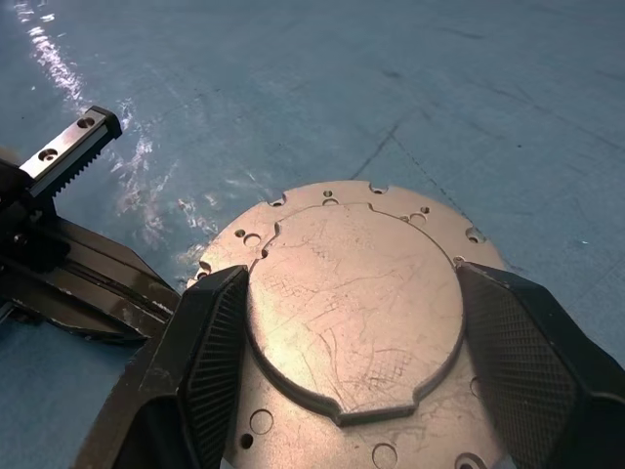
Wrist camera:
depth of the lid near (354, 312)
9.4 centimeters

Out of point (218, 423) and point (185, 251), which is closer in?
Point (218, 423)

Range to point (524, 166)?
19.3 centimeters

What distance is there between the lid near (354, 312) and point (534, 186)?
14.0 centimeters

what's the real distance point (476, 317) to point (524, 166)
13.5 centimeters

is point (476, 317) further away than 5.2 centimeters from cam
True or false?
True

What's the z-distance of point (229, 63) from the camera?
27.6 centimeters

